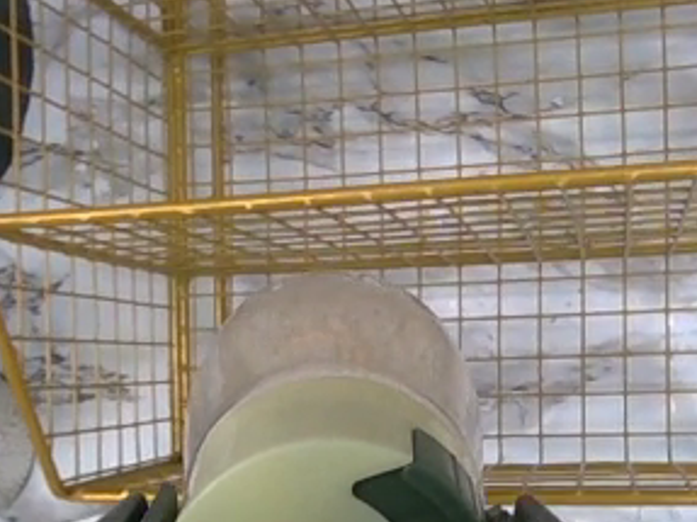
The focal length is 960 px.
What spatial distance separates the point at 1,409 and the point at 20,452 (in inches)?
0.79

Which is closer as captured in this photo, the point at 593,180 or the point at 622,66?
the point at 593,180

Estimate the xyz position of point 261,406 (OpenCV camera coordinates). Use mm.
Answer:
(-12, 20, 132)

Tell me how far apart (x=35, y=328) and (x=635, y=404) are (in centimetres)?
24.1

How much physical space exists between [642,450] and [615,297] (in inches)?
2.17

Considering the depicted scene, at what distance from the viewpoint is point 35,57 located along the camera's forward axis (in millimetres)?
406

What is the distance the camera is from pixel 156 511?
0.432 feet

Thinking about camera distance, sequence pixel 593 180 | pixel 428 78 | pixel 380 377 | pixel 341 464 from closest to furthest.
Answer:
1. pixel 341 464
2. pixel 380 377
3. pixel 593 180
4. pixel 428 78

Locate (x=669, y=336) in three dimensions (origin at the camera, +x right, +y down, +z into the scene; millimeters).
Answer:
(112, 26, 330)

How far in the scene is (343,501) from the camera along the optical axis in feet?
0.388

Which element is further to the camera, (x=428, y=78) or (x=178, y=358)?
(x=428, y=78)

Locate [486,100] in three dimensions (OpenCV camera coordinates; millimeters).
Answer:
(50, -57, 354)

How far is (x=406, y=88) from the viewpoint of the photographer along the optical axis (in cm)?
36.3

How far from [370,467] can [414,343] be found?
4.2 centimetres

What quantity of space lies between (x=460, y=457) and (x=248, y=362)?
0.041m

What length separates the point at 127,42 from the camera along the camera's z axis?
1.301 feet

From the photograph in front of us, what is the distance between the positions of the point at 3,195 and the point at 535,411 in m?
0.235

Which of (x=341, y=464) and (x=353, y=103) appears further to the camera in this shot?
(x=353, y=103)

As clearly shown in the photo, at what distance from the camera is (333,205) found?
20.4 cm

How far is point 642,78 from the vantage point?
13.34 inches

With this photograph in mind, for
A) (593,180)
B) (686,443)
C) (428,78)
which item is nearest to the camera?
(593,180)

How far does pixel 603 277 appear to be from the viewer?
33.8cm

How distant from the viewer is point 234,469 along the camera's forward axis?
0.120 meters
